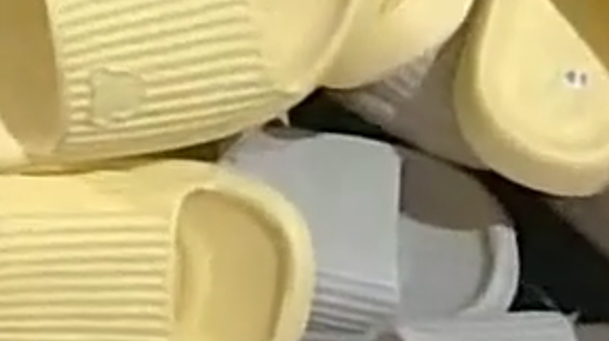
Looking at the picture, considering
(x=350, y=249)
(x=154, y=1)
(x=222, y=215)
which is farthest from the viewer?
(x=350, y=249)

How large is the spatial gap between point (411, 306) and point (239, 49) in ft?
0.494

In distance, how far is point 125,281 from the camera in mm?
535

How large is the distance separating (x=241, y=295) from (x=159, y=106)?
0.294 feet

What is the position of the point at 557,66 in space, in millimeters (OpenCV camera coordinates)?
(106, -44, 589)

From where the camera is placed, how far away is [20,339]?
1.760ft

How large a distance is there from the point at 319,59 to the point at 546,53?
0.365 ft

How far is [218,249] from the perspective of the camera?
0.562 meters

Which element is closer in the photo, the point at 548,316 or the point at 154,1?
the point at 154,1

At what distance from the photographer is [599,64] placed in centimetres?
59.0

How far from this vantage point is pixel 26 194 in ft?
1.765

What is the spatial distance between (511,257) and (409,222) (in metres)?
0.046

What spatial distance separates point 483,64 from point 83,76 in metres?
0.173

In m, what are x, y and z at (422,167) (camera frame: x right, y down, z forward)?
(0.052, -0.001, 0.624)

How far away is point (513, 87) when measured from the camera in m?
0.579

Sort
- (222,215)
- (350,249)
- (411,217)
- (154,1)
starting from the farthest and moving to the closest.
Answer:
(350,249) > (411,217) > (222,215) > (154,1)

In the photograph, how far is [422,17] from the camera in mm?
567

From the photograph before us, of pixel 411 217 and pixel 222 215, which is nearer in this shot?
pixel 222 215

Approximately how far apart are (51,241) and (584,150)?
0.214m

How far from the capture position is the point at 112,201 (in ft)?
1.767

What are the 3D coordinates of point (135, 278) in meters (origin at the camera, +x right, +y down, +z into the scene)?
(-0.065, 0.041, 0.535)

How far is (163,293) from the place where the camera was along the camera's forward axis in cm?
53.8
